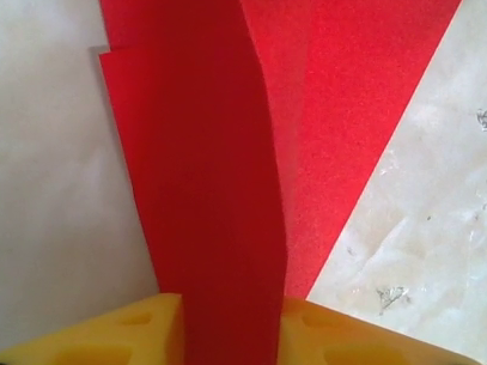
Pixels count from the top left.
Query: Are my fingertips within 8 centimeters of the red sheet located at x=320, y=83? Yes or no?
Result: Yes.
